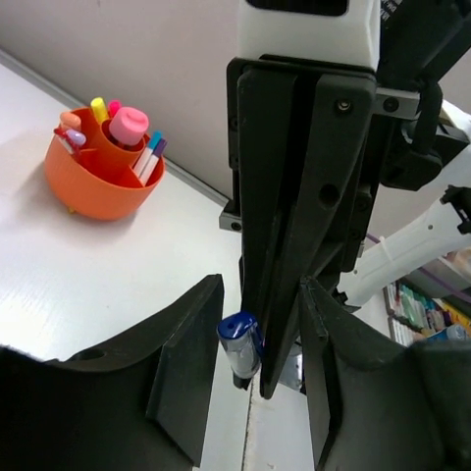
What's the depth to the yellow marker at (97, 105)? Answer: 0.529 meters or so.
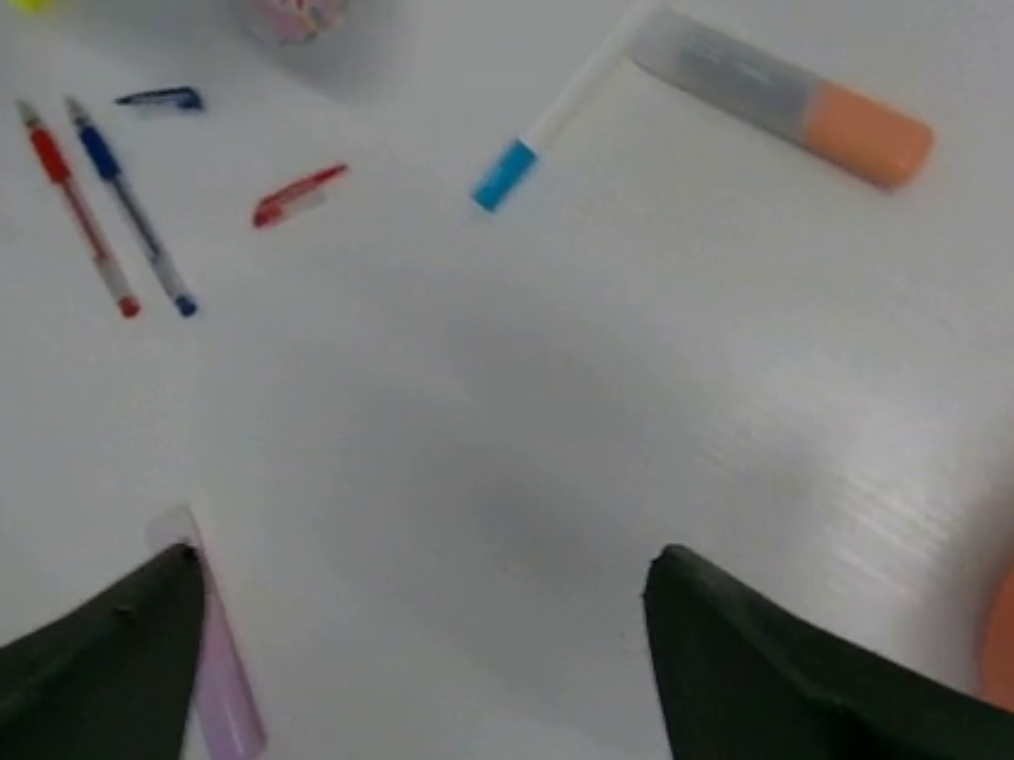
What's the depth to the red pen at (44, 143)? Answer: 0.478 meters or so.
